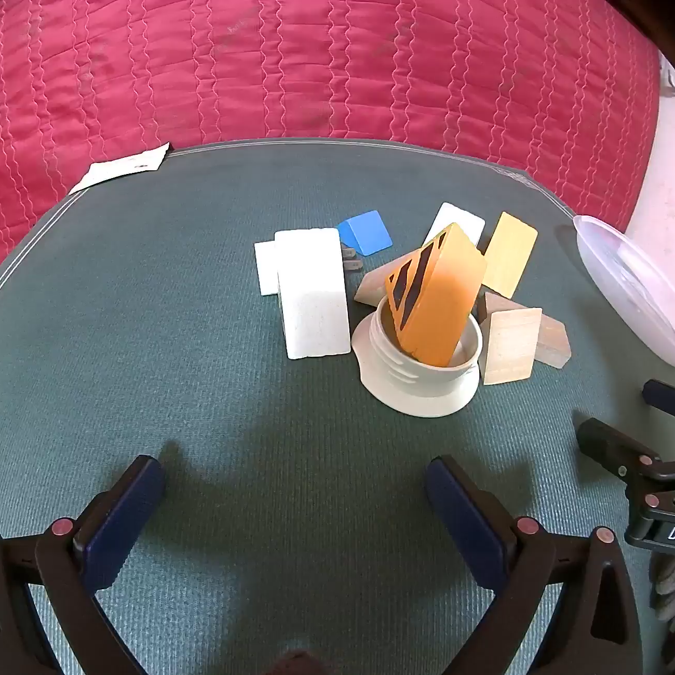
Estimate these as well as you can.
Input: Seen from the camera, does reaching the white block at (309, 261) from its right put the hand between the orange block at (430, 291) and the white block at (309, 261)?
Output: Yes.
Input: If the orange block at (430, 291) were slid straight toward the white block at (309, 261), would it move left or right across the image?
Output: Left.
